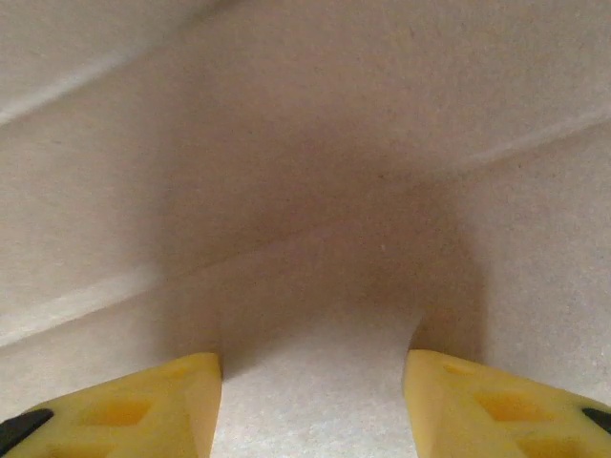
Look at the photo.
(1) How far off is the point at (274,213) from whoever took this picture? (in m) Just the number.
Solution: 0.09
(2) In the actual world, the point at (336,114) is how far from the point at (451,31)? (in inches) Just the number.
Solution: 1
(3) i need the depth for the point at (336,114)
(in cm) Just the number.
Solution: 8
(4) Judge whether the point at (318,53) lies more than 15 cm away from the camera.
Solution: nope
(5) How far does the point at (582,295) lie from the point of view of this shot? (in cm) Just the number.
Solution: 9
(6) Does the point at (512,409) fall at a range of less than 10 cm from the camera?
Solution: yep
